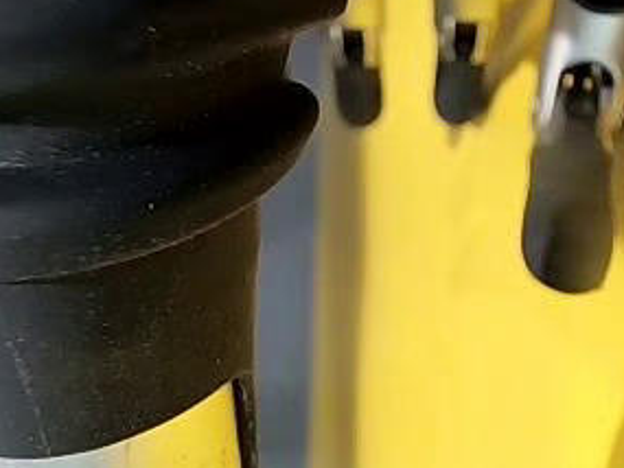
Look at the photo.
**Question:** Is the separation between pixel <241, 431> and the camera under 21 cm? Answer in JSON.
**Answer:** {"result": true}

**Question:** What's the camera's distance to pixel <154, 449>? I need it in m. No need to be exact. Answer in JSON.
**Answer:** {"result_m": 0.09}

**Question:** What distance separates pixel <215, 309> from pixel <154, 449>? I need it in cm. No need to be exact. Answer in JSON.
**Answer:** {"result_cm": 2}

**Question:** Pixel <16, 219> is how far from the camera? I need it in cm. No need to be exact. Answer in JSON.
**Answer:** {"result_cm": 7}

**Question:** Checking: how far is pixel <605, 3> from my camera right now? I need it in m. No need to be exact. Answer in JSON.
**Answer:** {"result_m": 0.13}

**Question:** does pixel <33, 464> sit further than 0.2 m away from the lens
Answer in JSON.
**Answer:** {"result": false}

